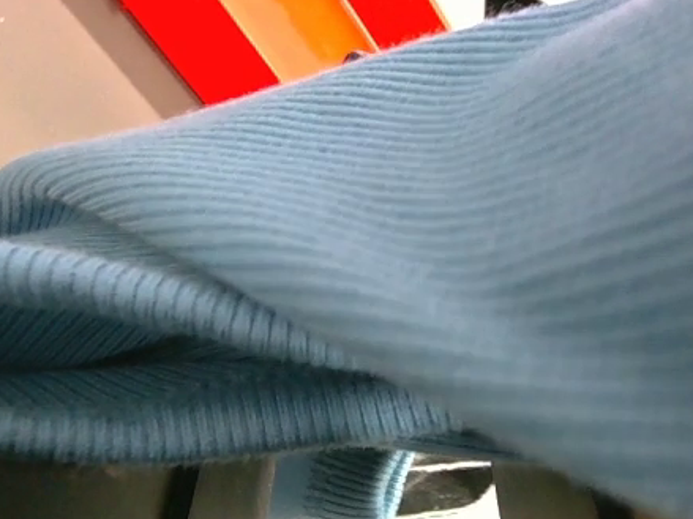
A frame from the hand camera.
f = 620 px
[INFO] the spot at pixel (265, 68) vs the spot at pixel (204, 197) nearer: the spot at pixel (204, 197)
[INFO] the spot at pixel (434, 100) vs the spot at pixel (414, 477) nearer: the spot at pixel (434, 100)
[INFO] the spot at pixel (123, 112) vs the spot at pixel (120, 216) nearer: the spot at pixel (120, 216)
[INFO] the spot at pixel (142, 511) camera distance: 6.6 cm
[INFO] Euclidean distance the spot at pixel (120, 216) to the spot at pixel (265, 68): 33.4 cm
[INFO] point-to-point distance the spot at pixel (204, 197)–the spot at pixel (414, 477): 15.2 cm
